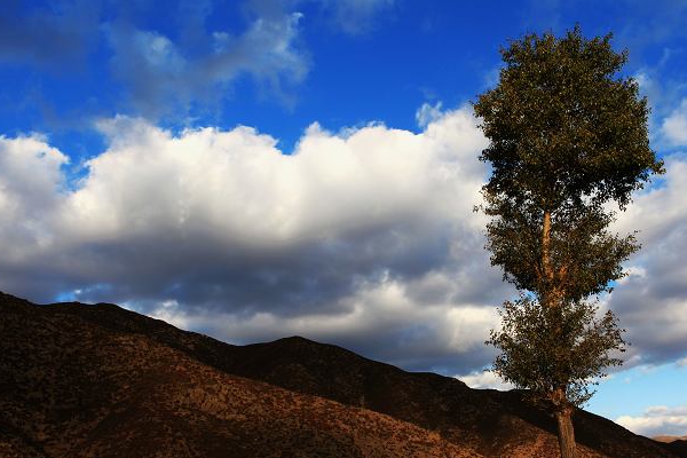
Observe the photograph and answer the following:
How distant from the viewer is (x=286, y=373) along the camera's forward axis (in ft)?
259

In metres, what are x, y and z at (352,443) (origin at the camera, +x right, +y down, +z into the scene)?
(0.68, 16.63, 47.60)

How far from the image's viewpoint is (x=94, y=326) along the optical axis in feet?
191

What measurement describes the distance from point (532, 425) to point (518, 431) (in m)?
3.20

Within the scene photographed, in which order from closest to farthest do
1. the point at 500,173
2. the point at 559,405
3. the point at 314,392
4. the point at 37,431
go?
the point at 559,405, the point at 500,173, the point at 37,431, the point at 314,392

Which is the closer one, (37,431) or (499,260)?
(499,260)

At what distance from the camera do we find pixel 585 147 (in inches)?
1214

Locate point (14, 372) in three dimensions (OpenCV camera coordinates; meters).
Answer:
(-25.36, 11.10, 48.09)

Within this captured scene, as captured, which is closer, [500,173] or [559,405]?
[559,405]

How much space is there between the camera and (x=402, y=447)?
1986 inches

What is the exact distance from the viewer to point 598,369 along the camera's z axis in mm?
29153

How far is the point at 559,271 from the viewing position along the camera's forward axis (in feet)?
101

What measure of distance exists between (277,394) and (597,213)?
32044 millimetres

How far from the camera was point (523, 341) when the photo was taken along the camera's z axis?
2988 centimetres

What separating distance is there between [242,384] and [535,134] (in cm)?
3404

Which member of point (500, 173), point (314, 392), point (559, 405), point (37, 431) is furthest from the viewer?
point (314, 392)

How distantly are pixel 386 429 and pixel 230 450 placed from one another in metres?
15.1

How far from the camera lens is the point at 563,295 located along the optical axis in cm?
3046

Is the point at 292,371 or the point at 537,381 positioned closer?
the point at 537,381

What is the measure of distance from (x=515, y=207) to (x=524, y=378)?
8.91m

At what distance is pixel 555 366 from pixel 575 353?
1145 mm

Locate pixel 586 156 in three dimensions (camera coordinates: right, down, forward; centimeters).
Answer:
(1227, -365, 3124)

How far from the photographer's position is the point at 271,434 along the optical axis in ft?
152
